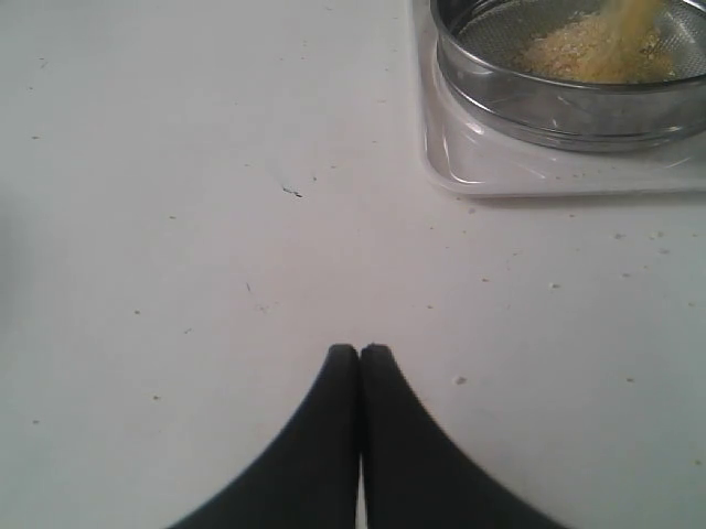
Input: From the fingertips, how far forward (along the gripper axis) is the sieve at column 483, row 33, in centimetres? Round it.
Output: 34 cm
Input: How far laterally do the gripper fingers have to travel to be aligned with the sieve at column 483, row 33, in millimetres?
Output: right 99 mm
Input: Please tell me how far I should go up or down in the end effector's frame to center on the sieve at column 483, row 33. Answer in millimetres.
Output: up 73 mm
